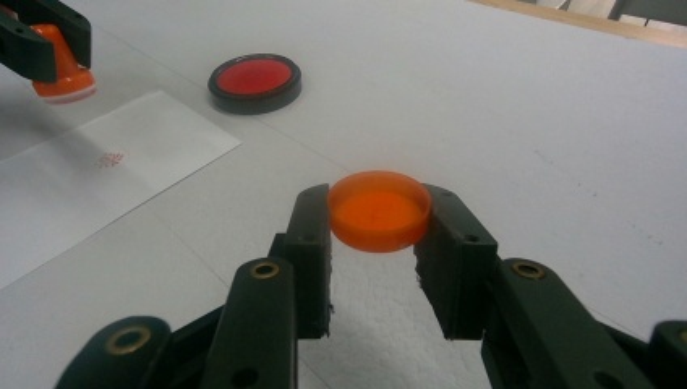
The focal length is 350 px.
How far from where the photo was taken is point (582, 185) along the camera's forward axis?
193 mm

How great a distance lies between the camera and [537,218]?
0.179 metres

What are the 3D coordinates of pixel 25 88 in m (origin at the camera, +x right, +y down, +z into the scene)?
(-0.258, -0.087, 0.284)

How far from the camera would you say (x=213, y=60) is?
0.308m

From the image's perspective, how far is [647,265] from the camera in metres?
0.159

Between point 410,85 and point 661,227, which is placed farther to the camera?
point 410,85

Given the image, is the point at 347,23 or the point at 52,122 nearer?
the point at 52,122

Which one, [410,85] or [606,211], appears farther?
[410,85]

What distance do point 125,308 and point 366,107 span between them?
0.187 meters

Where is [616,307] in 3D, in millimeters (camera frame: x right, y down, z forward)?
(115, 47, 145)

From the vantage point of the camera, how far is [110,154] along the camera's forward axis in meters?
0.223

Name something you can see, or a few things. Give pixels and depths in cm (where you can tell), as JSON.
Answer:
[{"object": "paper", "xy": [98, 177], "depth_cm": 20.9}, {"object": "flat orange cap", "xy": [378, 209]}]

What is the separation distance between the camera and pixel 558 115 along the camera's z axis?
9.41 inches

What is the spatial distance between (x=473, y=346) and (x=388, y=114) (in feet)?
0.523

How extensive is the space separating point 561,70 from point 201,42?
0.318 meters

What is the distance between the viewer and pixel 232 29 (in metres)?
0.353

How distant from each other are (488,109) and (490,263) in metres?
0.203

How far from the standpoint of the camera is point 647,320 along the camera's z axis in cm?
14.1
